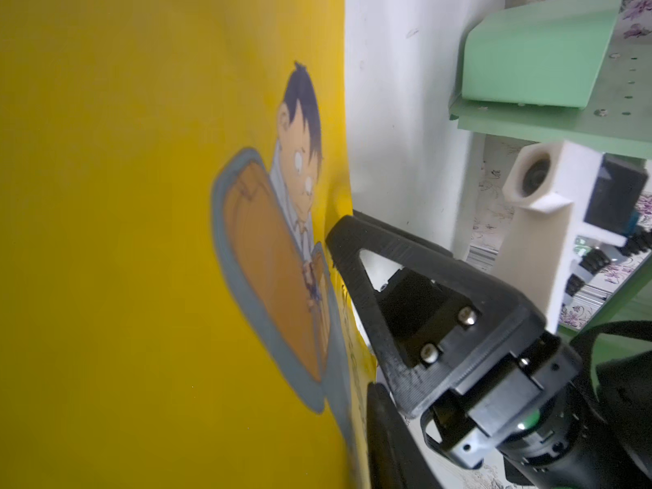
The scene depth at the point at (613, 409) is 138 mm.
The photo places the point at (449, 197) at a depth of 391 mm.
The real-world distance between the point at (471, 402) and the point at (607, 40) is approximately 240 mm.
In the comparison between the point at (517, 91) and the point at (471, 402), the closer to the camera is the point at (471, 402).
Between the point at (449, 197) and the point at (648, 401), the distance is 297 mm.
